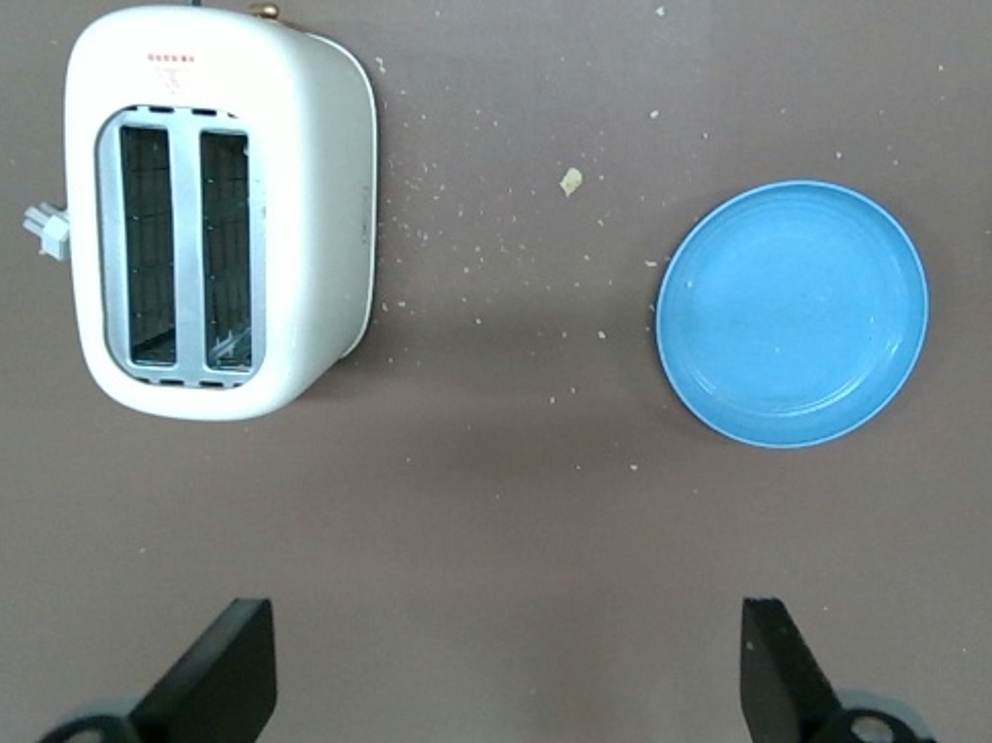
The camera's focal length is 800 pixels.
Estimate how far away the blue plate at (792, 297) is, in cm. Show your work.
Physical size ~ 19.7 cm
Opposite edges: (657, 314), (927, 314)
Size in pixels = 927 - 657 = 270 px
Distance from the camera = focal length * physical size / size in pixels = 800 * 19.7 / 270 = 58.4 cm
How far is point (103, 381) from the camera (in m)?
0.434
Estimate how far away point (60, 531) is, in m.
0.629
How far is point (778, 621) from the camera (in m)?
0.137
